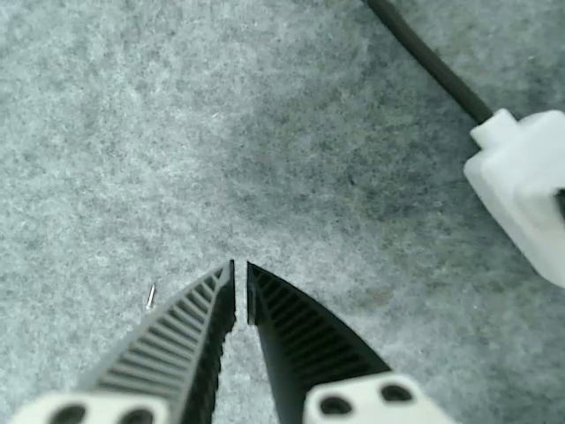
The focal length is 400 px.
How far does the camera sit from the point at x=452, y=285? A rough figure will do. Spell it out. Fourteen centimetres.
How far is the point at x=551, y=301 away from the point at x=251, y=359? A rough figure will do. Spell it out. Eleven centimetres.
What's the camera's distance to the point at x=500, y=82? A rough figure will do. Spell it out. Twelve centimetres.
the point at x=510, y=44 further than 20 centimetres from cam Nope.
